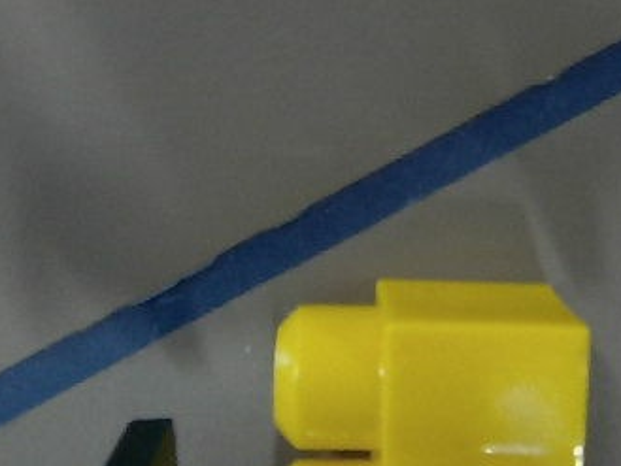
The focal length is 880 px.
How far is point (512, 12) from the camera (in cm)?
18.8
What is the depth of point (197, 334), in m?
0.188
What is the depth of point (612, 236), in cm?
19.2
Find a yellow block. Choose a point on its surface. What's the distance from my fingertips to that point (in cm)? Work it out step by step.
Where the fingertips would meet: pixel (446, 436), depth ~ 16.0 cm
Yellow block: pixel (455, 382), depth ~ 15.9 cm
Forward = object depth - fingertip depth = 15.9 - 16.0 = -0.1 cm
Right of the fingertips ~ 0.2 cm
Down from the fingertips ~ -1.0 cm
Distance = sqrt(forward**2 + right**2 + down**2) = sqrt((-0.1)**2 + 0.2**2 + (-1.0)**2) = 1.0 cm
